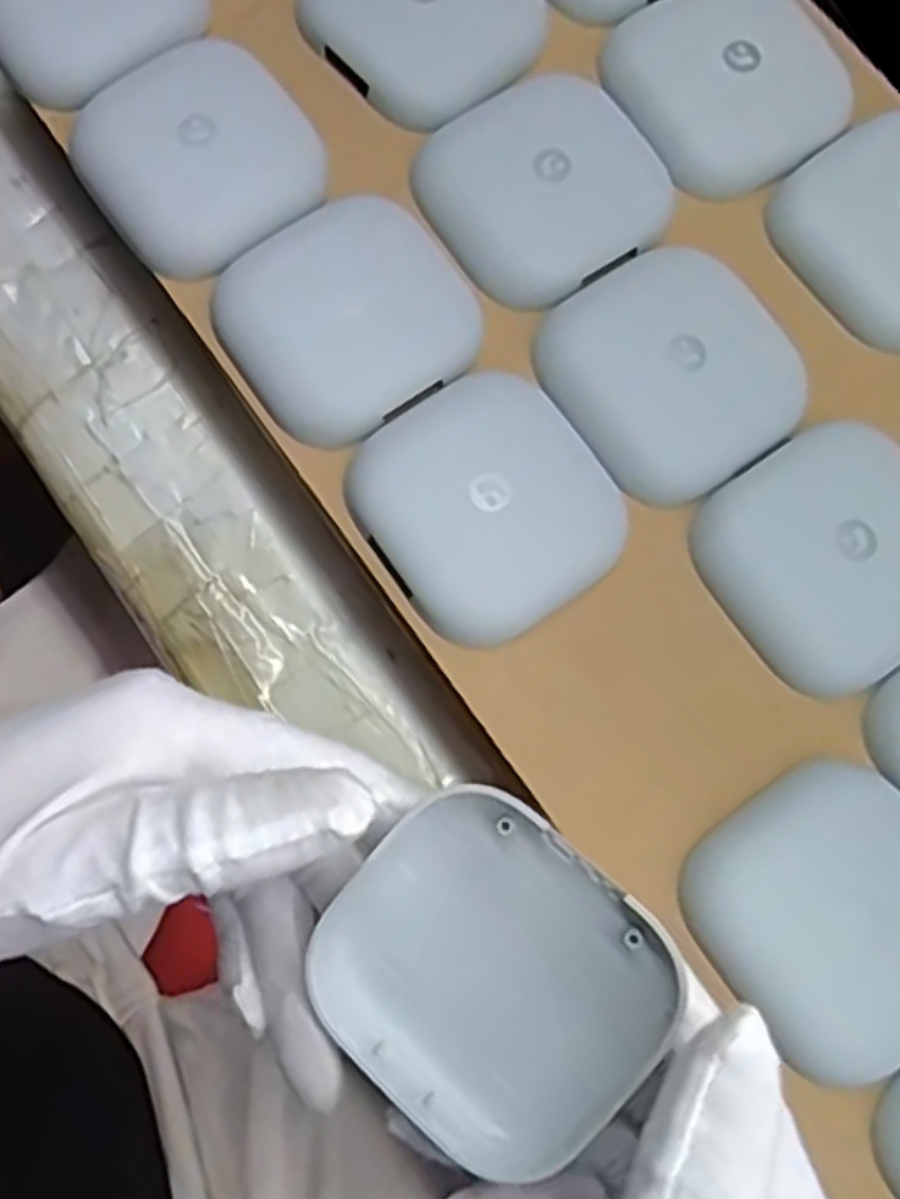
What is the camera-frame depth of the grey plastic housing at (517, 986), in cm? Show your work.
Opposite edges: (360, 864), (627, 1103)
Physical span across the line of sight ~ 7.6 cm
Span in the image = sqrt((627 - 360)**2 + (1103 - 864)**2) = 358 px
Focal length ~ 980 px
Depth = focal length * physical span / span in the image = 980 * 7.6 / 358 = 20.8 cm
